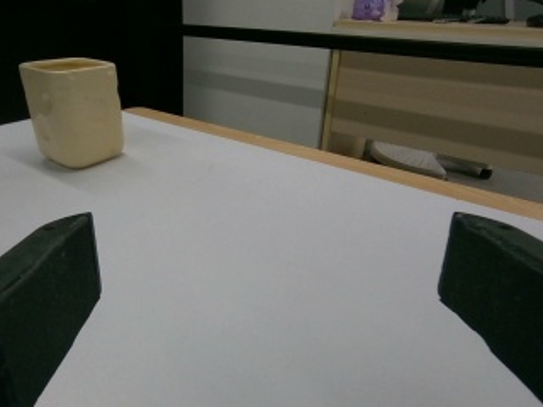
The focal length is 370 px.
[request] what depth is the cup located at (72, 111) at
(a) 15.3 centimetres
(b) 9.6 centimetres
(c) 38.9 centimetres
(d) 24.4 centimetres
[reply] (c)
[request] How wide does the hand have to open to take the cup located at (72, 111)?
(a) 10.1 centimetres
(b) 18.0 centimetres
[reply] (a)
